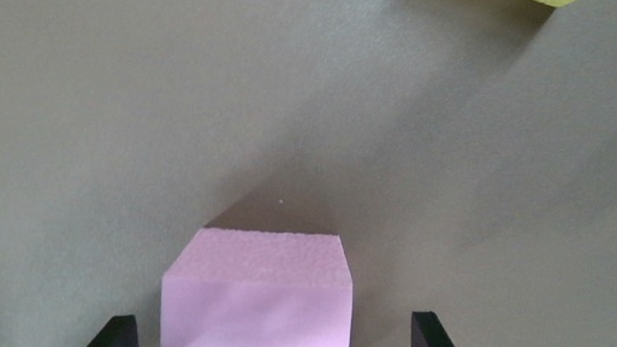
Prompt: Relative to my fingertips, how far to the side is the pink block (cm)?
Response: 0.5 cm to the left

